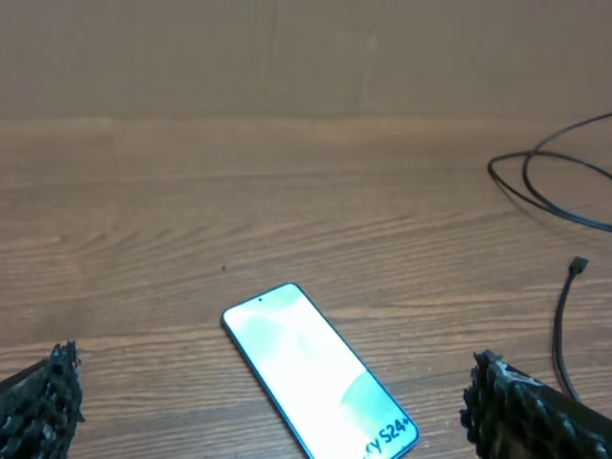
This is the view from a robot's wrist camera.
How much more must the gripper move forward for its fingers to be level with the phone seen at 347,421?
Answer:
4.9 inches.
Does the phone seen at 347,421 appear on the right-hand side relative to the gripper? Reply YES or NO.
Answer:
YES.
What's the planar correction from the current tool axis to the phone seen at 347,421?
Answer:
Right 1.8 inches, down 6.6 inches.
